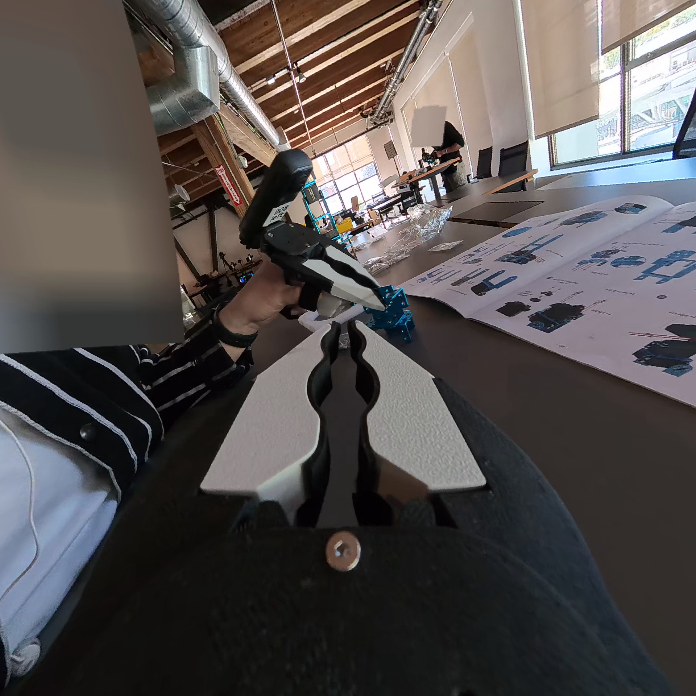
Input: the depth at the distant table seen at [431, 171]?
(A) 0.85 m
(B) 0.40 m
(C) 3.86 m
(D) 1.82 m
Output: C
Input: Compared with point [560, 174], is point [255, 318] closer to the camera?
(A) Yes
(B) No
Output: A
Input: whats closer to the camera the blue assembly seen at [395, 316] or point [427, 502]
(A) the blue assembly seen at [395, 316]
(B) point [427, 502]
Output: B
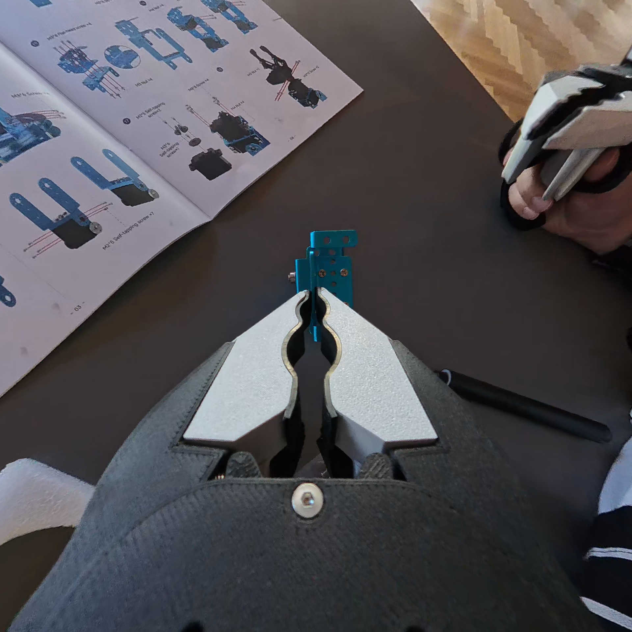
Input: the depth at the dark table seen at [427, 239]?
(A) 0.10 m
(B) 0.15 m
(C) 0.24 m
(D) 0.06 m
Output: C
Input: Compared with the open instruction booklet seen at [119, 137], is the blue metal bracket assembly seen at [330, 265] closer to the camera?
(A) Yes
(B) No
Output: A
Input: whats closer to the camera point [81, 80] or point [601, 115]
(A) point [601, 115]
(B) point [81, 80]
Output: A
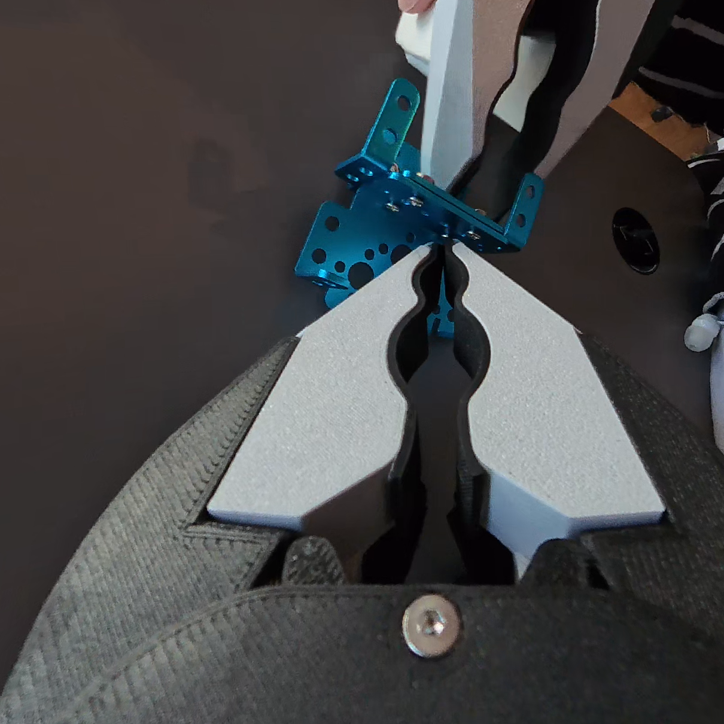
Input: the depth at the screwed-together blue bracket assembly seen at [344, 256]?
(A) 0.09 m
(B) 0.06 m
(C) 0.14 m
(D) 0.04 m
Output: C
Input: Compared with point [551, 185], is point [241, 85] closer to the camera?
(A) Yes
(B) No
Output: A
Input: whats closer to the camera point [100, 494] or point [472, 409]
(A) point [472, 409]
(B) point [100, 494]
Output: A
